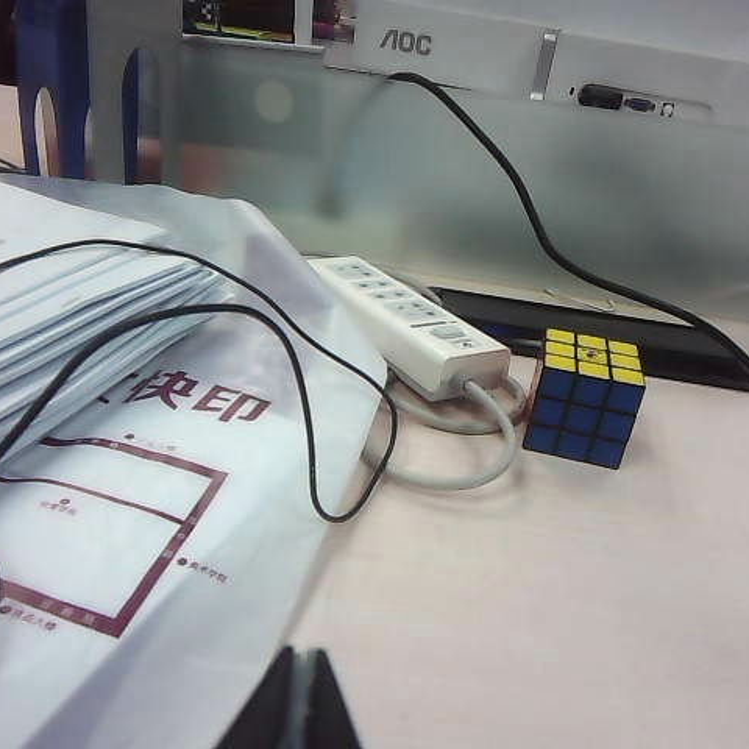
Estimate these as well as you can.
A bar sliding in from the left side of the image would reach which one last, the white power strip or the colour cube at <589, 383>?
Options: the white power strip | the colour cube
the colour cube

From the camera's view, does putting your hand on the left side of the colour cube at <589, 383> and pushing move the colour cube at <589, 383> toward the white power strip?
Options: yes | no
no

